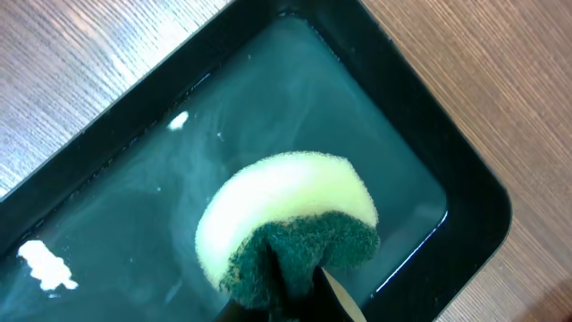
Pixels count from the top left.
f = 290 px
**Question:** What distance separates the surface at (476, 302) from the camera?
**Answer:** around 0.208 m

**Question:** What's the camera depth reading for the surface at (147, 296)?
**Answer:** around 0.164 m

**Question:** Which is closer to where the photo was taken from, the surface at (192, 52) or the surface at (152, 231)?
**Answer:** the surface at (192, 52)

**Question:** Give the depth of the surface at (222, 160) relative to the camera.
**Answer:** around 0.169 m

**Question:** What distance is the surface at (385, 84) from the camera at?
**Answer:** around 0.166 m

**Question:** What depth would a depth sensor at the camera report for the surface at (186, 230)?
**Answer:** around 0.167 m

